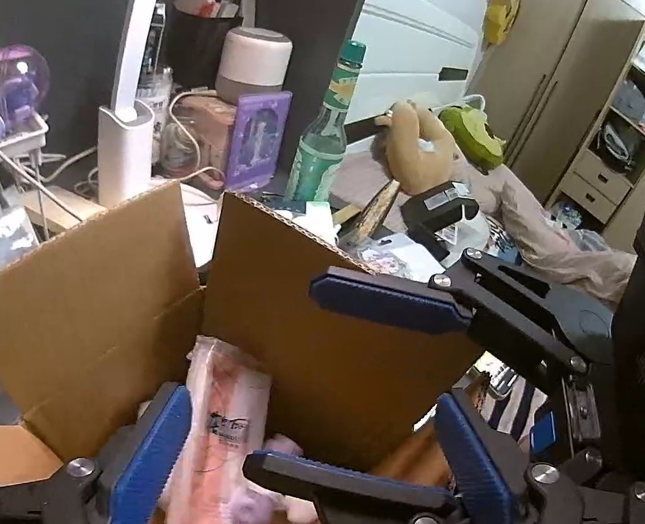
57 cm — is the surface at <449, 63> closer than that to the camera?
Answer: No
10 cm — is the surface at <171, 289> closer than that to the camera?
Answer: No
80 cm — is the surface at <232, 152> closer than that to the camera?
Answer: Yes
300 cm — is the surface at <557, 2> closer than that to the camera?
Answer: Yes
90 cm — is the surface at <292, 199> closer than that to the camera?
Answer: Yes
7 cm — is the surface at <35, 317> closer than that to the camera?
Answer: No
